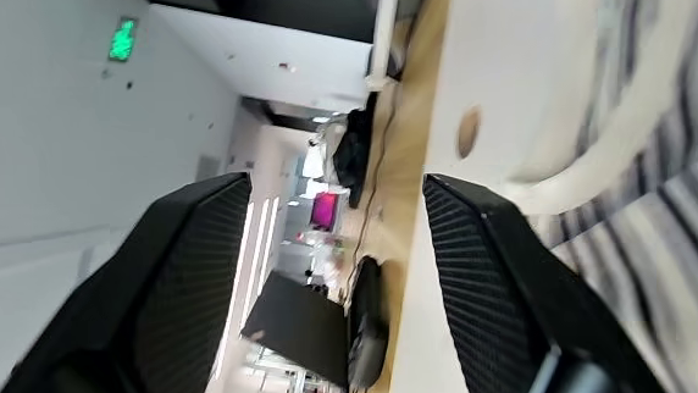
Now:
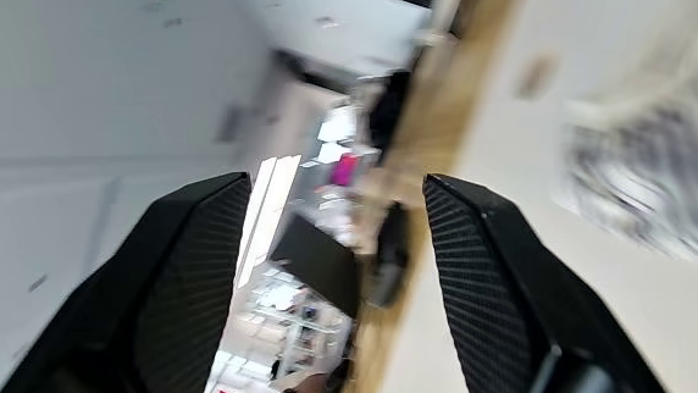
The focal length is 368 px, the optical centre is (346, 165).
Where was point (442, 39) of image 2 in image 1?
[384, 84]
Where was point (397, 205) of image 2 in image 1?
[369, 260]
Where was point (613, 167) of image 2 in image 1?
hidden
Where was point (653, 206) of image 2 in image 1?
hidden
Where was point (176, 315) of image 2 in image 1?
on the gripper
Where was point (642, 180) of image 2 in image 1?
hidden
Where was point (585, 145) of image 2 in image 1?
hidden
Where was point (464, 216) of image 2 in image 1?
on the gripper
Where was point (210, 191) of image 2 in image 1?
on the gripper
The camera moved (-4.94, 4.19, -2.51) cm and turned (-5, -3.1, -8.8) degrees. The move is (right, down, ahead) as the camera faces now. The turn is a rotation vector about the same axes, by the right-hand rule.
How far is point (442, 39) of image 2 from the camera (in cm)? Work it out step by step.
Same point in image 1: (384, 84)
Lens distortion: small
With the camera's turn undone = (384, 84) rotated by (5, 3.1, 8.8) degrees = (420, 58)
Shift in x = 420 - 442 = -22 px
Pixels from centre = 420 - 346 = 74 px
Depth = (focal length * move right - pixels from centre * move ahead) / shift = (368 * (-4.94) - 74 * (-2.51)) / (-22) = (-1817.92 - (-185.74)) / (-22) = -1632.18 / (-22) = 74.2 cm
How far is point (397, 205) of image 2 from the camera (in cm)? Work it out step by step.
Same point in image 1: (369, 260)
Lens distortion: small
With the camera's turn undone = (369, 260) rotated by (5, 3.1, 8.8) degrees = (376, 231)
Shift in y = 231 - 205 = 26 px
Pixels from centre = 231 - 165 = 66 px
Depth = (focal length * move down - pixels from centre * move ahead) / shift = (368 * 4.19 - 66 * (-2.51)) / 26 = (1541.92 - (-165.66)) / 26 = 1707.58 / 26 = 65.7 cm
